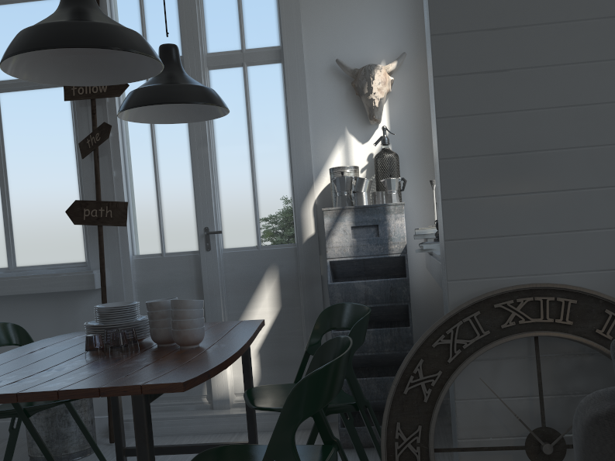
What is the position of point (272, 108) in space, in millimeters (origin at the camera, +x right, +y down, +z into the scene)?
(-249, -875, 5023)

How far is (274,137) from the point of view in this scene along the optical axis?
16.5ft

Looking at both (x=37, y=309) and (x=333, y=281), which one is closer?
(x=333, y=281)

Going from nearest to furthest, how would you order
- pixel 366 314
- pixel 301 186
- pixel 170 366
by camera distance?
pixel 170 366 → pixel 366 314 → pixel 301 186

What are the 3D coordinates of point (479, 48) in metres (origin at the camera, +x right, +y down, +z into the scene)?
(0.62, -0.65, 2.48)

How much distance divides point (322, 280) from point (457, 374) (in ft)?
8.45

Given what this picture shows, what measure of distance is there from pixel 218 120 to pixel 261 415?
2148 mm

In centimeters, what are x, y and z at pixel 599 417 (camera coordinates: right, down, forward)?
(85, 55, 195)

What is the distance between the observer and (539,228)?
246 centimetres

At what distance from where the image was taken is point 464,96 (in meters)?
2.49

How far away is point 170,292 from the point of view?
16.8ft

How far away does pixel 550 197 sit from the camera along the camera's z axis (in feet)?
8.04

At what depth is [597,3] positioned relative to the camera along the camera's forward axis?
95.5 inches

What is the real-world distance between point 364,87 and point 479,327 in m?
2.67

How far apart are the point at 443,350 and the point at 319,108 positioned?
9.29ft

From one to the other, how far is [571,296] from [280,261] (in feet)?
9.38

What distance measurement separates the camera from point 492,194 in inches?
97.5

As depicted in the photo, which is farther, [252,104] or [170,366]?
[252,104]

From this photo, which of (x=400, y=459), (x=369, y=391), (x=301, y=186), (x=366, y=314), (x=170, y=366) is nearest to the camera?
(x=400, y=459)

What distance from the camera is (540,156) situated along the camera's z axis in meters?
2.45

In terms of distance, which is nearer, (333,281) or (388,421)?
(388,421)

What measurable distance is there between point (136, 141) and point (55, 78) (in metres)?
1.95

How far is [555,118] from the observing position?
2.45 metres
